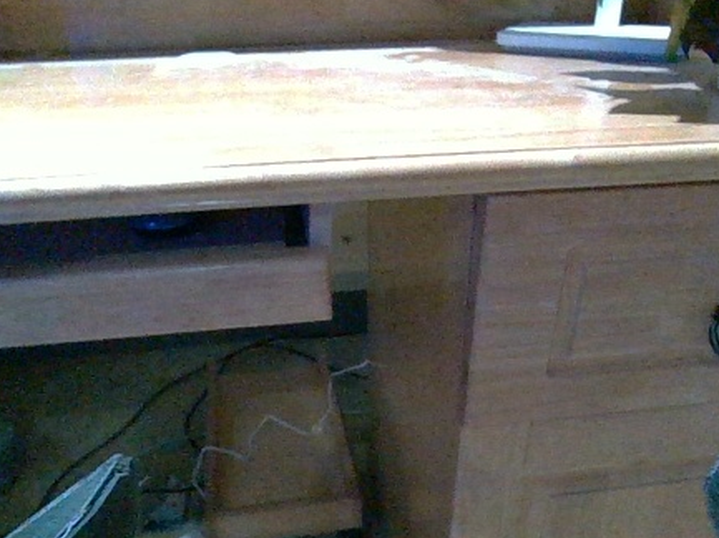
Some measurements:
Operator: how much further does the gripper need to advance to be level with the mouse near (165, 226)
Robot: Still 32.5cm.
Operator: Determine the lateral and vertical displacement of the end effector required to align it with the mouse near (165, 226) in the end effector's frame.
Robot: It's 13.6cm to the left and 8.2cm down in the gripper's frame.
